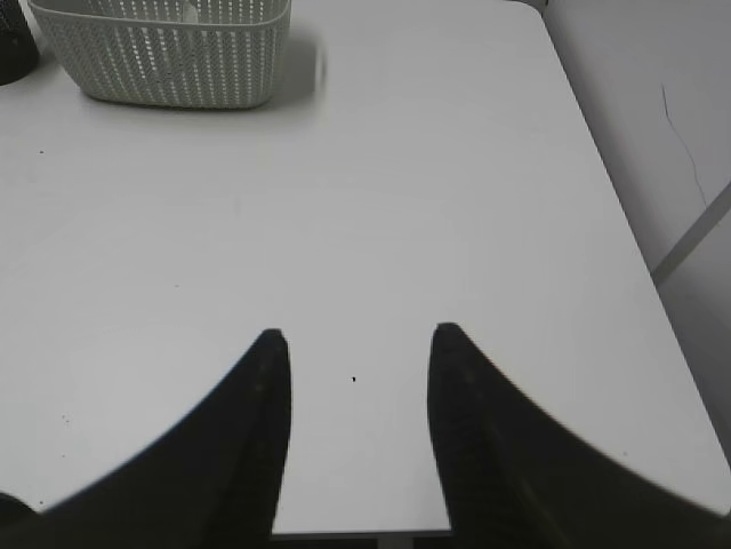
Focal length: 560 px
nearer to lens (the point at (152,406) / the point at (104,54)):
point at (152,406)
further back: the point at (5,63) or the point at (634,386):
point at (5,63)
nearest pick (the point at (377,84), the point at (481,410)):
point at (481,410)
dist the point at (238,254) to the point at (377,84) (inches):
9.5
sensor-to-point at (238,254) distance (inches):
16.1
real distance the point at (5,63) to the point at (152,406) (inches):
13.9
